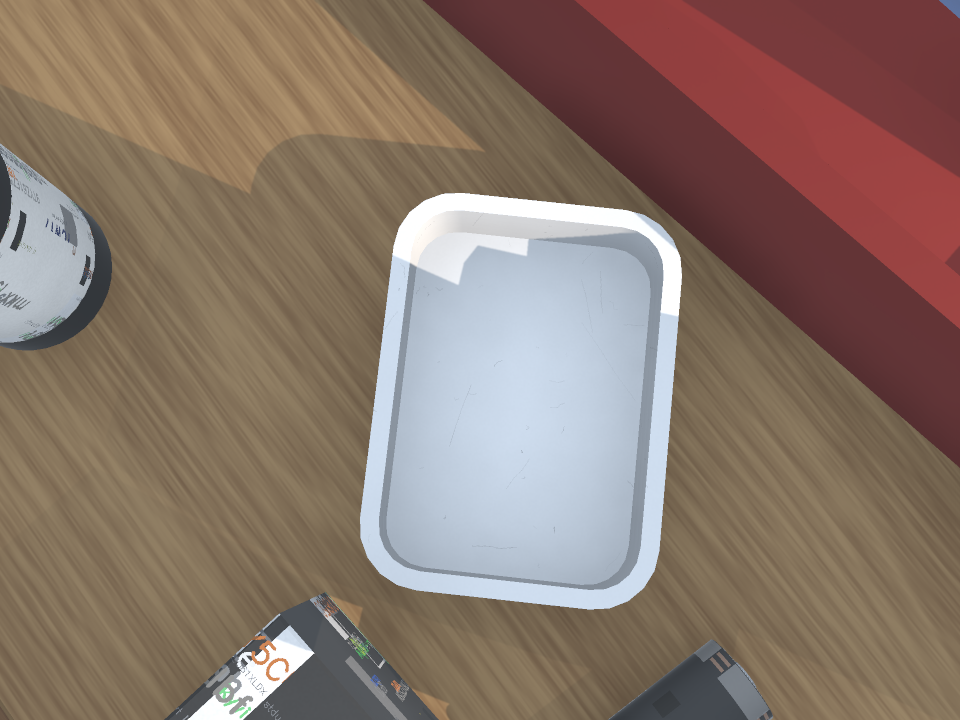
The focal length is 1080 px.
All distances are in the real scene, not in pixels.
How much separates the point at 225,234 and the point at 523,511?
0.409 ft

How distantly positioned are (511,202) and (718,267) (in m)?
0.07

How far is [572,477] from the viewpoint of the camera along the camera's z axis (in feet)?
1.04

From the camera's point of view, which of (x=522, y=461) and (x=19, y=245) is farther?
(x=522, y=461)

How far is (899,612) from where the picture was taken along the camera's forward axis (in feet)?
1.03

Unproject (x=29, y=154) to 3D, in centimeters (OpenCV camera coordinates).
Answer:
(-14.1, -6.4, 33.6)

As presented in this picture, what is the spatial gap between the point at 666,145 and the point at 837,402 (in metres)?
0.10

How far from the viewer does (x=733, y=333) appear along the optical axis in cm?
32.7

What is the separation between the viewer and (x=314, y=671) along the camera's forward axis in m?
0.24

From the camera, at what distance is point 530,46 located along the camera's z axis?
30.8cm

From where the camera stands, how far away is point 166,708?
31.1 cm

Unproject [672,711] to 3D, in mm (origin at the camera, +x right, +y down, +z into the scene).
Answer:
(52, 94, 288)

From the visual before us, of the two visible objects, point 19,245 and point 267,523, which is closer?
point 19,245

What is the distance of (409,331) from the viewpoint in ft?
1.06

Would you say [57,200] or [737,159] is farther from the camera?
[57,200]

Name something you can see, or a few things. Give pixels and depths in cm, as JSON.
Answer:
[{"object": "tray", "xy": [523, 402], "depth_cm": 32.1}]

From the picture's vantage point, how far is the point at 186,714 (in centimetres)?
23.8

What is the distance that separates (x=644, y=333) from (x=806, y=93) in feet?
0.30
